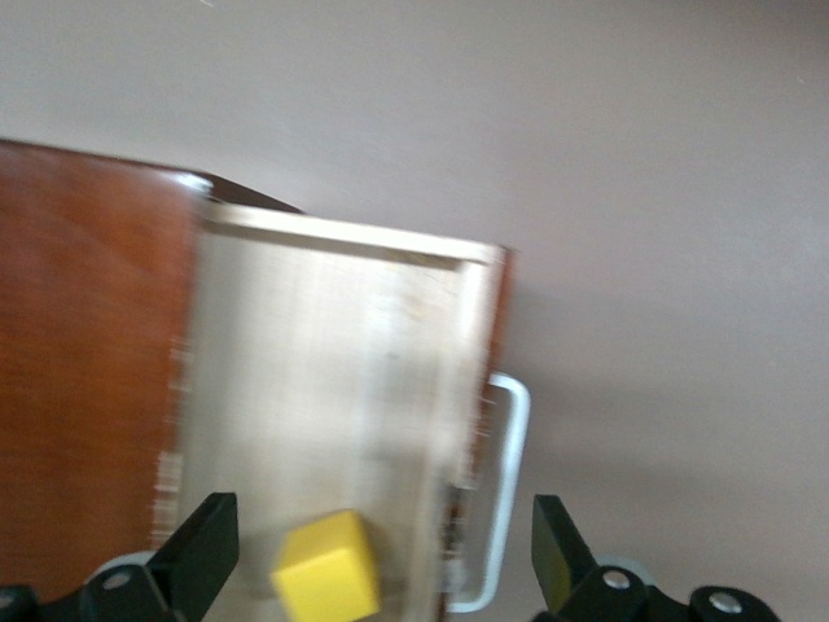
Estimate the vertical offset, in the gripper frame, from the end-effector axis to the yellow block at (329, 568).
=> From the hand camera's perspective, the yellow block at (329, 568) is offset from the gripper centerline by 10.7 centimeters down.
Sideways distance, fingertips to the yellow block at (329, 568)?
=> In the left-right direction, the yellow block at (329, 568) is displaced from the claw by 4.5 centimeters left.
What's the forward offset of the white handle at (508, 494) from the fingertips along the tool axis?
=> The axial distance from the jaws to the white handle at (508, 494) is 16.0 centimeters.
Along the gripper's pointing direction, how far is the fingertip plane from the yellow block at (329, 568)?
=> Along the gripper's pointing direction, the yellow block at (329, 568) lies ahead of the fingertips by 13.9 centimeters.
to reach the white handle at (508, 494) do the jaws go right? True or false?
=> True
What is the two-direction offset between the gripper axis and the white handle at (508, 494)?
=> The alignment correction needed for the white handle at (508, 494) in the gripper frame is 6.9 centimeters right and 6.9 centimeters down.
